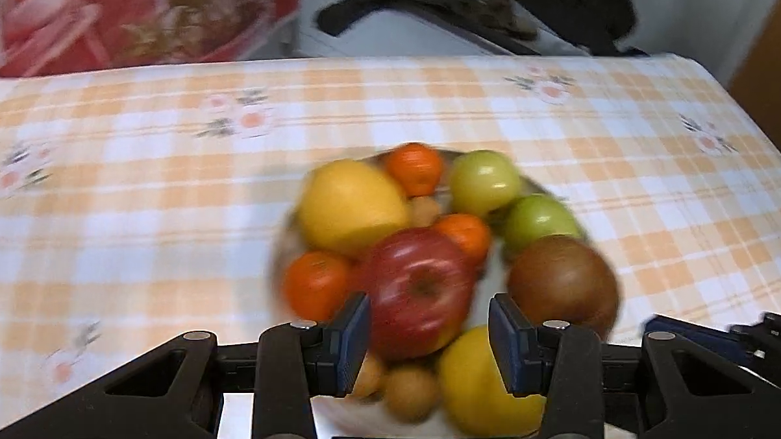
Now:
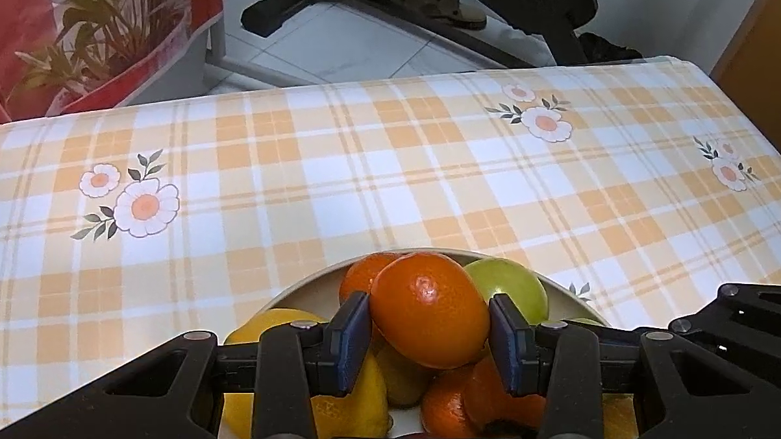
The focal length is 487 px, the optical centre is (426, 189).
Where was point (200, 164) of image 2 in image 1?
[294, 97]
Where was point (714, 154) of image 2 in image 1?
[697, 127]
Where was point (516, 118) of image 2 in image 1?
[527, 86]
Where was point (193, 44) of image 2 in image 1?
[273, 35]
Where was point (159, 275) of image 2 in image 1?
[261, 160]
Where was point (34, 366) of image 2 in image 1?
[159, 211]
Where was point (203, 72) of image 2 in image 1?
hidden
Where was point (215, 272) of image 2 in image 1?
[301, 160]
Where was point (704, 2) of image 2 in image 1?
[739, 20]
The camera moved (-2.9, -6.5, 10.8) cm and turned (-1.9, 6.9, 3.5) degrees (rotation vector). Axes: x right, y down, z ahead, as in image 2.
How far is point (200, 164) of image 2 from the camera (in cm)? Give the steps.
Match in image 1: (294, 97)
Lens distortion: too large to triangulate
Depth by eye ~ 25.8 cm
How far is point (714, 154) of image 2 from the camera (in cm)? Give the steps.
Match in image 1: (697, 127)
Lens distortion: too large to triangulate
Depth by eye ~ 36.8 cm
